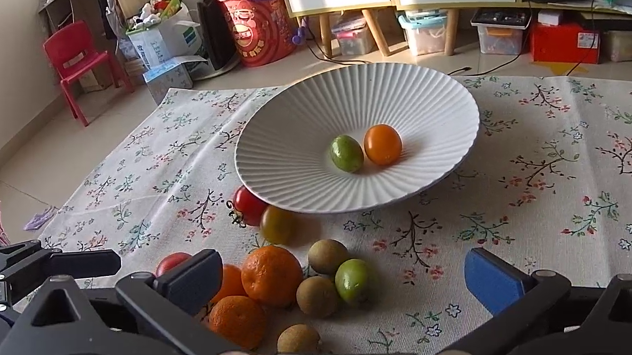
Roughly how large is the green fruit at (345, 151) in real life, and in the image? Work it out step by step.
Physical size ~ 3.2 cm
Opposite edges: (337, 136), (356, 170)
Size in the image = sqrt((356 - 337)**2 + (170 - 136)**2) = 39 px
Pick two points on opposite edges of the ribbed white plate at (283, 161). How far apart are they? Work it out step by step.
Physical size ~ 20.1 cm
Opposite edges: (236, 168), (476, 108)
Size in the image = sqrt((476 - 236)**2 + (168 - 108)**2) = 247 px
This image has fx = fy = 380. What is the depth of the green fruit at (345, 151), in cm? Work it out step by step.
Distance = focal length * physical size / size in the image = 380 * 3.2 / 39 = 31.2 cm
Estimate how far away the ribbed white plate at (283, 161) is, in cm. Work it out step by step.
Distance = focal length * physical size / size in the image = 380 * 20.1 / 247 = 30.9 cm
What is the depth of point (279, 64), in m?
1.385
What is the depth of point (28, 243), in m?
0.194
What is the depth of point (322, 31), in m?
1.257
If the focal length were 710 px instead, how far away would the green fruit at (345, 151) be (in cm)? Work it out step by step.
Distance = focal length * physical size / size in the image = 710 * 3.2 / 39 = 58.3 cm
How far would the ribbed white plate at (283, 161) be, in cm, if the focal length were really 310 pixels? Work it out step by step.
Distance = focal length * physical size / size in the image = 310 * 20.1 / 247 = 25.2 cm
